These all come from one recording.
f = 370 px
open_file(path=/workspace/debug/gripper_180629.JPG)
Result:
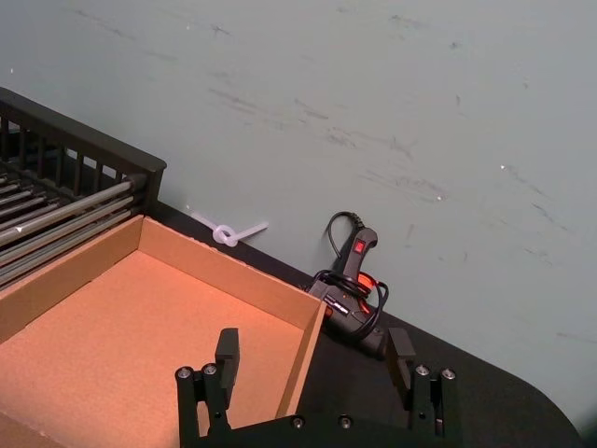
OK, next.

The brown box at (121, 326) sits 29 cm from the camera.
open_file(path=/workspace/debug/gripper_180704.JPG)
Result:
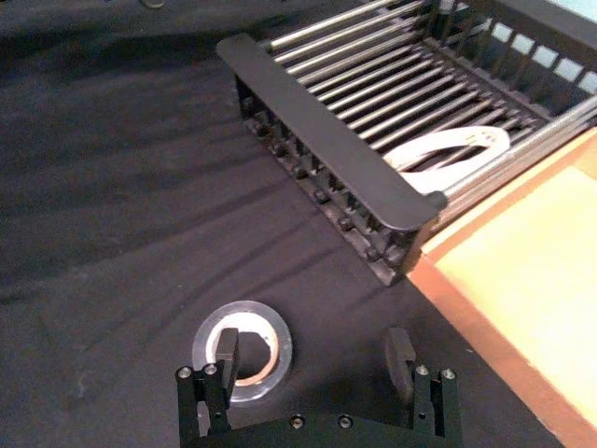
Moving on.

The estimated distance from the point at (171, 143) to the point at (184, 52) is 16 cm.
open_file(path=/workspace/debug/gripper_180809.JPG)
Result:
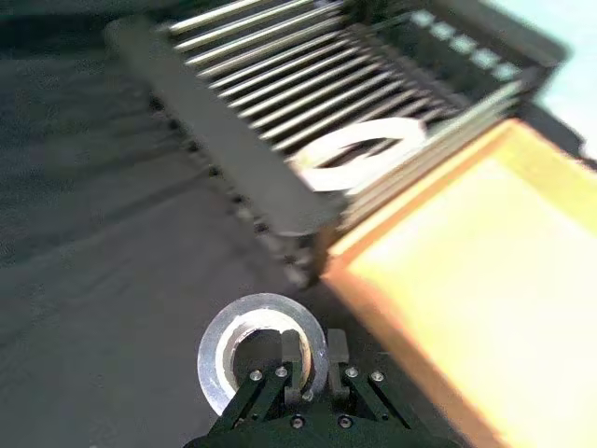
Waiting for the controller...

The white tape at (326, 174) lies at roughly 24 cm from the camera.
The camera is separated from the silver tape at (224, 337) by 18 cm.
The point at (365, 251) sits 27 cm from the camera.
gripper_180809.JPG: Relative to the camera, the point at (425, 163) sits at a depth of 24 cm.
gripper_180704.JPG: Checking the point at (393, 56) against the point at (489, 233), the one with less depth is the point at (489, 233).
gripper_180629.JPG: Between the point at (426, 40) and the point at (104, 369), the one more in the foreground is the point at (104, 369).
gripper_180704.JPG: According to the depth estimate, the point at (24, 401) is 23 cm from the camera.
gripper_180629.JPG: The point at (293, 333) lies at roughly 35 cm from the camera.
